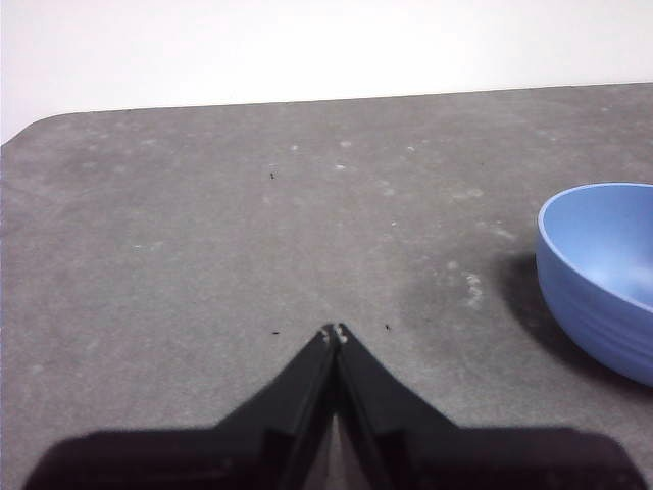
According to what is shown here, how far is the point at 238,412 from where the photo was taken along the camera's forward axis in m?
0.085

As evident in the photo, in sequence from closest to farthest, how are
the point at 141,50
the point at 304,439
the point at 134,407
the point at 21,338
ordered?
the point at 304,439
the point at 134,407
the point at 21,338
the point at 141,50

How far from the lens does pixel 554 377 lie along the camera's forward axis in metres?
0.271

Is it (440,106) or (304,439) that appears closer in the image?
(304,439)

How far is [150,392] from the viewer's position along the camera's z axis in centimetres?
26.6

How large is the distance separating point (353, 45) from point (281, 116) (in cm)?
16.5

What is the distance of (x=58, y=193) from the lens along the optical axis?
1.572ft

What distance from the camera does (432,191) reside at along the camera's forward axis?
0.472 meters

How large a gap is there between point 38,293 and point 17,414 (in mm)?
114

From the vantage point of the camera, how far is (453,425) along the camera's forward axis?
0.082 m

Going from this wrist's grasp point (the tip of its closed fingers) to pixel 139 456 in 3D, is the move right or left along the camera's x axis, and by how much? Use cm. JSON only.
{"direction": "left", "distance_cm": 2.2}

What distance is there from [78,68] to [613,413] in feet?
2.519

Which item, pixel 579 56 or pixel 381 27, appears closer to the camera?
pixel 381 27

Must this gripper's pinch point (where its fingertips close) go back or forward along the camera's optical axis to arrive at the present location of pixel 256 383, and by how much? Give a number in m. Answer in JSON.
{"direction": "forward", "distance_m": 0.138}

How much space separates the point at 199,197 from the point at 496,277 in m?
0.292

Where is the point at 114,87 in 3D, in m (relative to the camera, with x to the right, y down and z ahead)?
(-0.332, -0.240, 0.706)

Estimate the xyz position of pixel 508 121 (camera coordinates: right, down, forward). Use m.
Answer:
(0.241, -0.172, 0.644)

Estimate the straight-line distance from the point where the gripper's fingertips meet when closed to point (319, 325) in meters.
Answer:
0.180

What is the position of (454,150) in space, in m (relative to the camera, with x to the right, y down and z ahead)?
(0.146, -0.116, 0.565)

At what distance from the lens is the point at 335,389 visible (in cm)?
11.6

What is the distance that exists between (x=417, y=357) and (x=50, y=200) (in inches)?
15.64

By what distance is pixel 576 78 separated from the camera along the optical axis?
799 millimetres

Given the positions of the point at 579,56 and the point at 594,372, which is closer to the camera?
the point at 594,372

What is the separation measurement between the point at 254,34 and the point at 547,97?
0.467 metres

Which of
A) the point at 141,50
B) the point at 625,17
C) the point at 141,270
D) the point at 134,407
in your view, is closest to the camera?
the point at 134,407

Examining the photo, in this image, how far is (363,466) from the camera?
0.085 m

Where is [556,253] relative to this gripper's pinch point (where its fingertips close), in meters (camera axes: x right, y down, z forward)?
(0.118, -0.023, 0.115)
